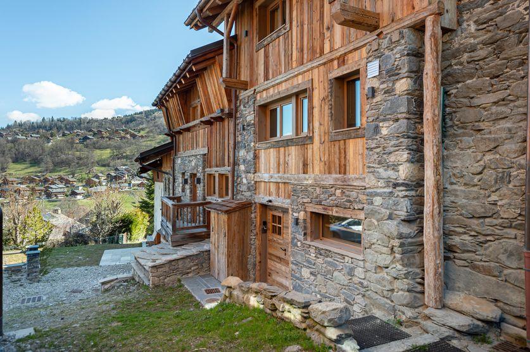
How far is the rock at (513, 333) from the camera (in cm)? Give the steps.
Edges: (500, 330), (526, 339)
Physical span ≈ 31.6 cm
Span in pixels = √((526 - 500)² + (339 - 330)²) = 28 px
Focal length ≈ 320 px
Depth = focal length · physical span / span in pixels = 320 · 31.6 / 28 = 361.1 cm
